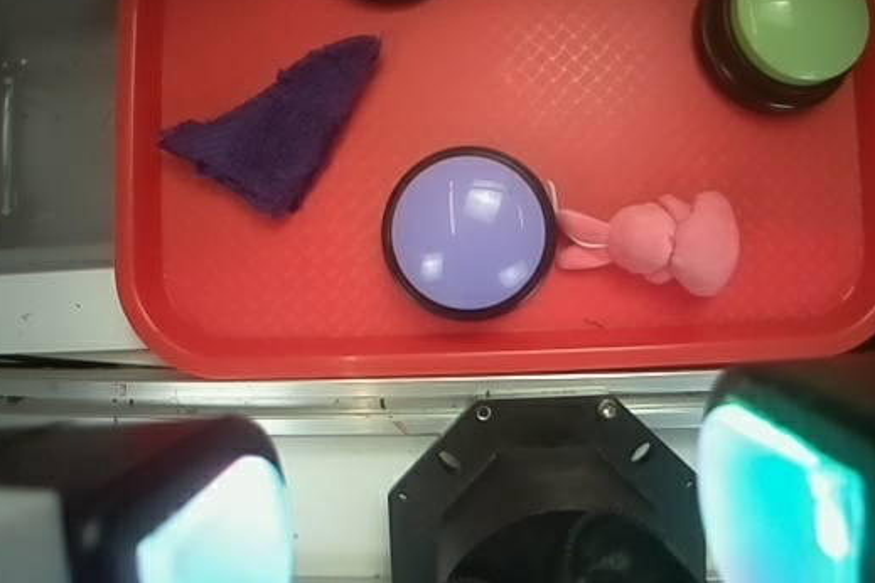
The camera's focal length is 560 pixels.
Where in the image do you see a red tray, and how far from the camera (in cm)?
(562, 61), 29.5 cm
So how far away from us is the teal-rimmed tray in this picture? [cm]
Not in this picture.
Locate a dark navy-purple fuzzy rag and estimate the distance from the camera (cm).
(279, 128), 27.8 cm
